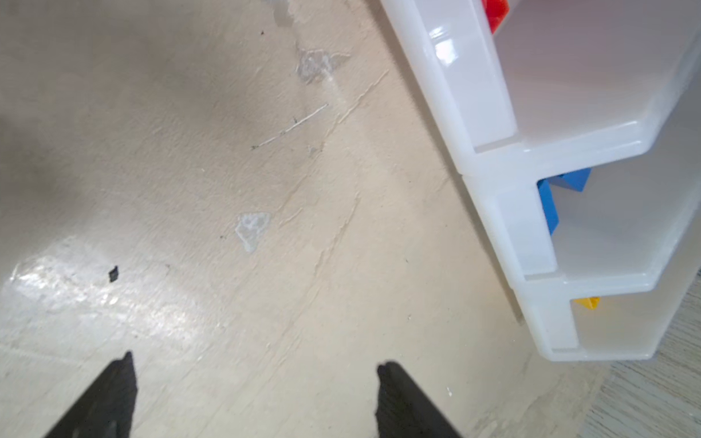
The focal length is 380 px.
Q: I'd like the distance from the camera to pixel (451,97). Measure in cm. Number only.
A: 16.9
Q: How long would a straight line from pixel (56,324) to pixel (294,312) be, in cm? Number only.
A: 10.7
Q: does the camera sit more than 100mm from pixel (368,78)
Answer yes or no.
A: Yes
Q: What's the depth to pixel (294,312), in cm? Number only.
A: 19.8
